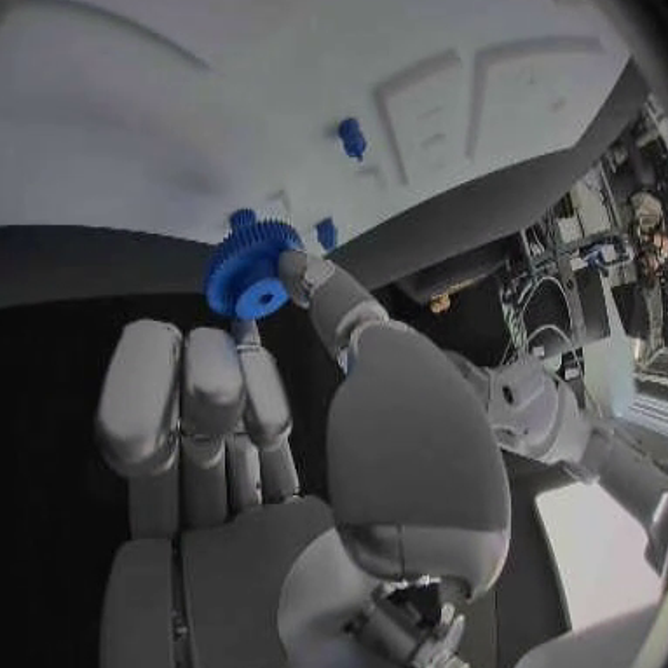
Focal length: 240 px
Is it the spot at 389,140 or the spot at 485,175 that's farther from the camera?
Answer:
The spot at 485,175, I'd say.
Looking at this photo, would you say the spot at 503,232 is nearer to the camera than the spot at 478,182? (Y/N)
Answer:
N.
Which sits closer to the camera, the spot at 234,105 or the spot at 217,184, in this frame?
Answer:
It looks like the spot at 234,105 is nearer.
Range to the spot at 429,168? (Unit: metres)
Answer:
The spot at 429,168 sits about 0.187 m away.
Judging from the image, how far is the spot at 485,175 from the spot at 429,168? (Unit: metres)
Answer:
My estimate is 0.115 m.
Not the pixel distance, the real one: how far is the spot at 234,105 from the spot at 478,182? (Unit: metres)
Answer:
About 0.287 m, straight-line.
